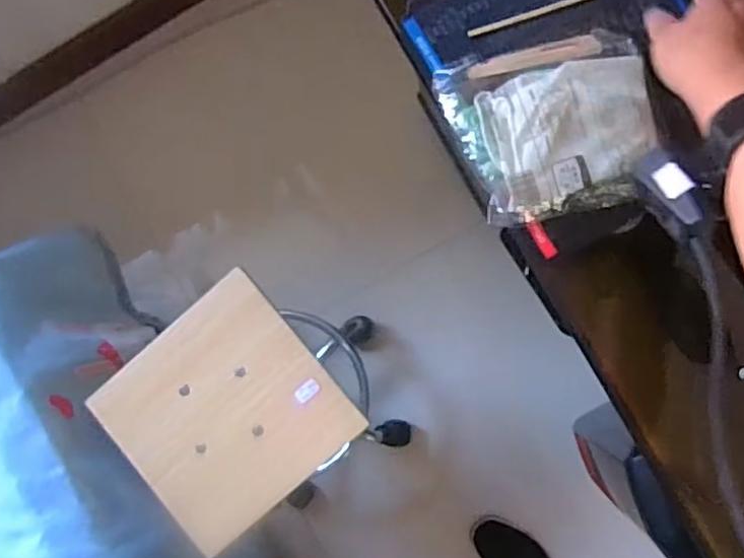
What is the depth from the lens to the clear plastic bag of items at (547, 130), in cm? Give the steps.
Edges: (448, 126), (646, 75)
Physical span across the line of sight: about 16.7 cm
Apparent span = sqrt((646 - 448)^2 + (126 - 75)^2) = 204 px
Focal length: about 650 px
Depth = focal length * physical span / apparent span = 650 * 16.7 / 204 = 53.2 cm
